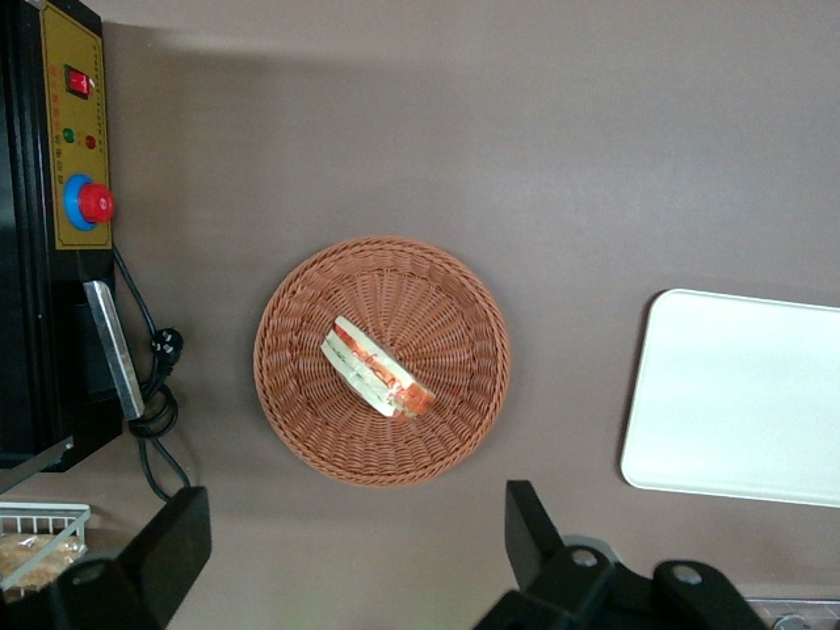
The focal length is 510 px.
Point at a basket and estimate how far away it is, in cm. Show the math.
Pixel: (415, 298)
Endpoints: (253, 361), (508, 361)
Size in the image = 508 - 253 = 255 px
Actual size ≈ 29.2 cm
Distance from the camera = focal length · actual size / size in the image = 510 · 29.2 / 255 = 58.4 cm
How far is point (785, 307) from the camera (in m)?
0.644
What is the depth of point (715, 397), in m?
0.658
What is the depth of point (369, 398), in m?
0.534
